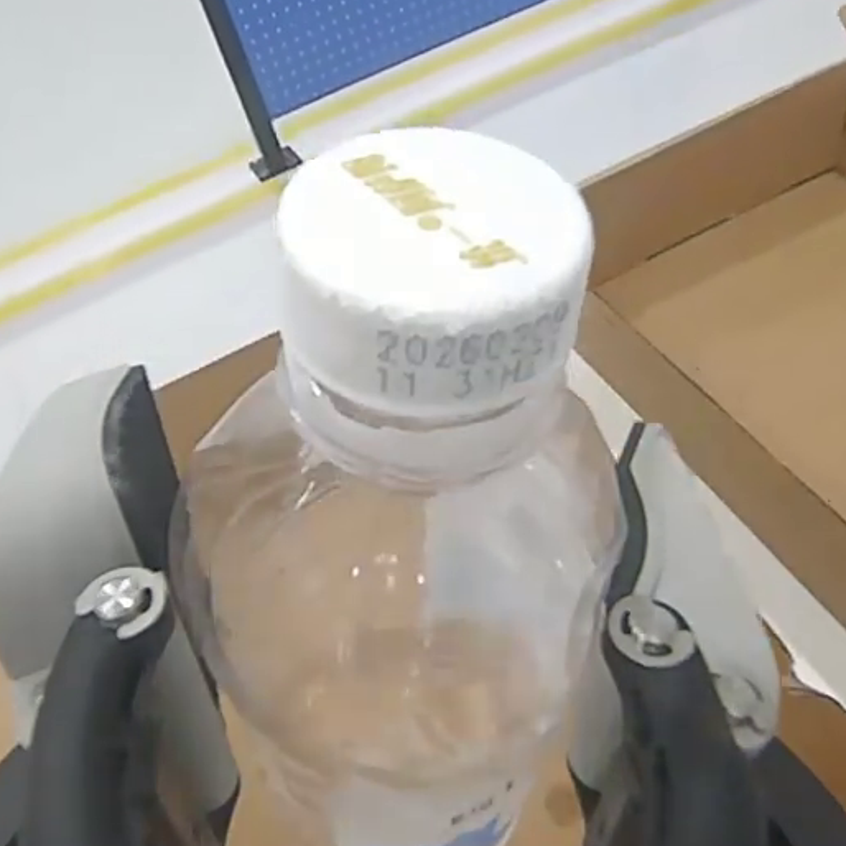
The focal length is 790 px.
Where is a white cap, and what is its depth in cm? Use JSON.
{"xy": [440, 254], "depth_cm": 7.9}
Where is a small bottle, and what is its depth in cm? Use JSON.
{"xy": [402, 525], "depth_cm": 9.5}
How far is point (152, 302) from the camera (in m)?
2.004
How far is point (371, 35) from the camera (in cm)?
227.2
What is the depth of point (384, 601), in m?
0.096
